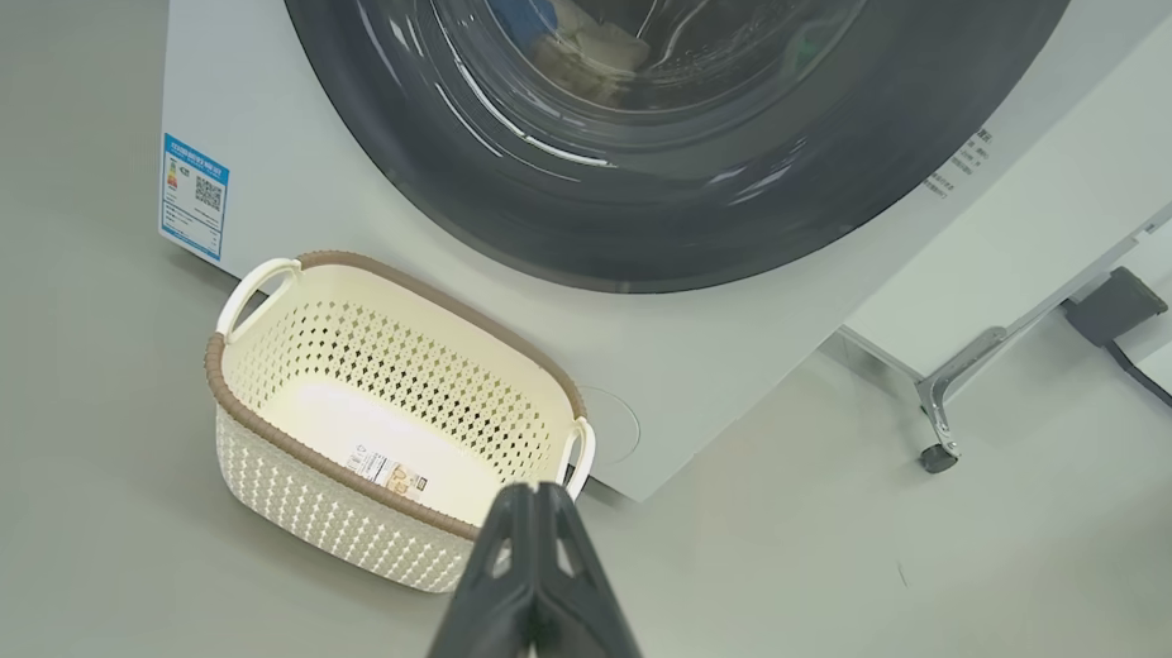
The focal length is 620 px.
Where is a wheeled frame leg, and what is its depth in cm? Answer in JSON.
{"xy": [942, 453], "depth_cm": 114.7}
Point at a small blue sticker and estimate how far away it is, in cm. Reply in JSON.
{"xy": [194, 175], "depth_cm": 57.1}
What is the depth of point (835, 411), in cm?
112.5
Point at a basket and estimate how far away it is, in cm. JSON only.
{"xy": [396, 409], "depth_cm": 64.7}
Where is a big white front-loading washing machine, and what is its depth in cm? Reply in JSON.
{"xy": [654, 152], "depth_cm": 45.6}
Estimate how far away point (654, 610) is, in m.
0.65
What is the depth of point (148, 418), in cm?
53.0
